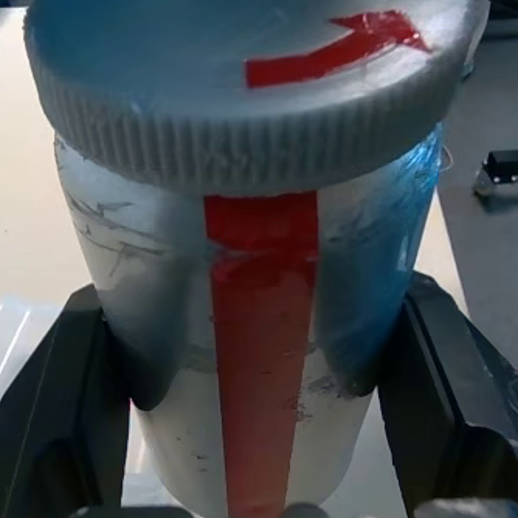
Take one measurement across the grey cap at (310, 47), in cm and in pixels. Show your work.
Physical size ≈ 4.7 cm
Opposite edges: (29, 58), (468, 42)
Size in the image = √((468 − 29)² + (58 − 42)²) = 439 px
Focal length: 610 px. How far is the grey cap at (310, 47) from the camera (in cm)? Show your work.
Depth = focal length × physical size / size in the image = 610 × 4.7 / 439 = 6.5 cm
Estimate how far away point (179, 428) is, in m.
0.10
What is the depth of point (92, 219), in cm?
7.8
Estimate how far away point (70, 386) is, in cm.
8.6
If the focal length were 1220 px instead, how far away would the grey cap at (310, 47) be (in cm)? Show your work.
Depth = focal length × physical size / size in the image = 1220 × 4.7 / 439 = 13.1 cm
